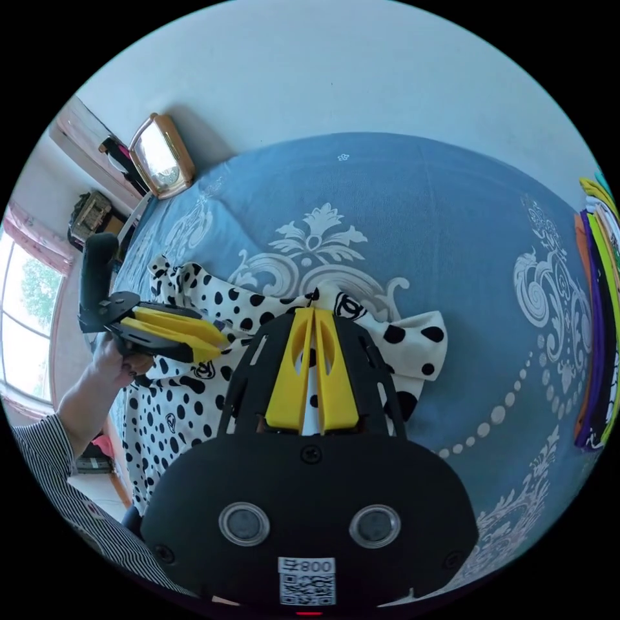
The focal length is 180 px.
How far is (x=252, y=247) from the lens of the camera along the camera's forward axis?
1.045 feet

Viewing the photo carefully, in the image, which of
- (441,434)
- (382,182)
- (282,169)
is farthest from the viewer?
(282,169)

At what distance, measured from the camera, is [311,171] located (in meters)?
0.333

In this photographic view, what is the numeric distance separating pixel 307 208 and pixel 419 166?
251 mm

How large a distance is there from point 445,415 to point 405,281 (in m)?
0.173

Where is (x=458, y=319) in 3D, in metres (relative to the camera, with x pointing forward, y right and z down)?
(0.181, 0.179, 0.005)

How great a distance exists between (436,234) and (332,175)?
23.9cm

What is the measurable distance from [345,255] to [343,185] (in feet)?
0.542

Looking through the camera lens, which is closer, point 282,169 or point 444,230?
point 444,230

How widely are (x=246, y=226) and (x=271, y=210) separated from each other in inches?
2.51

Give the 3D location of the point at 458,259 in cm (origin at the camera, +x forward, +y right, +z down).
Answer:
(19.6, 20.3, -7.7)

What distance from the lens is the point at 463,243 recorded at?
0.649ft

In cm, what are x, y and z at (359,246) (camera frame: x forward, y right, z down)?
(24.9, 6.8, -10.0)

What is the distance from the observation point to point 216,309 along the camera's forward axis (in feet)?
0.953

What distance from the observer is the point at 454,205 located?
21.4 centimetres

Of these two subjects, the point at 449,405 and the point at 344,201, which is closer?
the point at 449,405

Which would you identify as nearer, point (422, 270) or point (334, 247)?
point (422, 270)

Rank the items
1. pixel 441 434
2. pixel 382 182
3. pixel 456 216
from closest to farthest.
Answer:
1. pixel 441 434
2. pixel 456 216
3. pixel 382 182

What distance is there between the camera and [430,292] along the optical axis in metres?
0.200

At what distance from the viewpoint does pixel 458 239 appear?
202mm

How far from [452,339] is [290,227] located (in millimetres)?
304

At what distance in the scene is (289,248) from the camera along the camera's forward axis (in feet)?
0.943

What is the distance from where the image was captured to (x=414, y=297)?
206 millimetres
